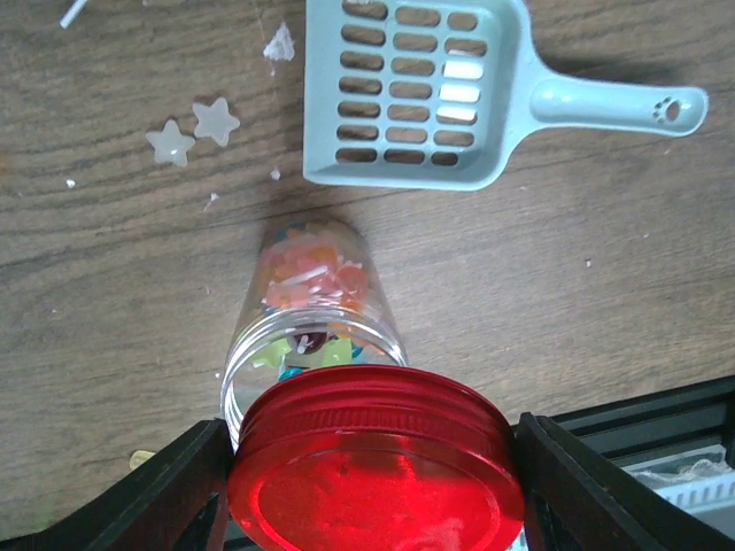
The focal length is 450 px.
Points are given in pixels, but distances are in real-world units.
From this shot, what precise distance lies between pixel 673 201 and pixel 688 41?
0.276 ft

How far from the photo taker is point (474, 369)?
29.1cm

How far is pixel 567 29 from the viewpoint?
218 millimetres

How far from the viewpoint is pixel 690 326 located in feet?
0.977

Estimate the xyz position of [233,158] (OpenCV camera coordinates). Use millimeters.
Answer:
(-69, -60, 224)

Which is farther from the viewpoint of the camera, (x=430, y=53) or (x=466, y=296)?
(x=466, y=296)

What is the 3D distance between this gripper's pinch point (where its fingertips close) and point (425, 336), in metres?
0.185

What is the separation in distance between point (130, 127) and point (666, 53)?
0.888 ft

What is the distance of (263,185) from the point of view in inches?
9.10

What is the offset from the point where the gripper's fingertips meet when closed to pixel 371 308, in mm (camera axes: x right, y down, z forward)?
(-1, -23, 85)

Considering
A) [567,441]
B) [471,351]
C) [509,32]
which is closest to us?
[567,441]

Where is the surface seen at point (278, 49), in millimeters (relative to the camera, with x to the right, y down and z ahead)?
(-44, -107, 208)

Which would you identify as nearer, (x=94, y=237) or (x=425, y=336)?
(x=94, y=237)

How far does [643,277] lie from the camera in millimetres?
279

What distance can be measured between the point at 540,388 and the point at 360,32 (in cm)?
24.3

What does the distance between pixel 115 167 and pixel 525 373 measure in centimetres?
26.8

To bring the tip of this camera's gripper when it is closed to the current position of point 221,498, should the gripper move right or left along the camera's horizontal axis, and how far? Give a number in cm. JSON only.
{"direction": "left", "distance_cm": 3.1}

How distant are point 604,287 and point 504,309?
6.5cm

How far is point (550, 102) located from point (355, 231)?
4.49 inches

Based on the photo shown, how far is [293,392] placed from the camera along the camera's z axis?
8.3 cm

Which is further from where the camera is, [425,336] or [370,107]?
[425,336]

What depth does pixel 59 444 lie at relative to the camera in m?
0.277

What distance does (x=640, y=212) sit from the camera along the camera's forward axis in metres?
0.261

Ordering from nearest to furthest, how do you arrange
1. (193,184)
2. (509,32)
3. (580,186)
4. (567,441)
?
(567,441), (509,32), (193,184), (580,186)

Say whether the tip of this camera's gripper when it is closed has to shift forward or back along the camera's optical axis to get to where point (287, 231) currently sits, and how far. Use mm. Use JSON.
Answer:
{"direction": "forward", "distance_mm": 130}

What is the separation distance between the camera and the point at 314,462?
7.8 cm

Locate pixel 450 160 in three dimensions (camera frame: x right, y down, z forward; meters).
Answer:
(0.041, -0.063, 0.236)
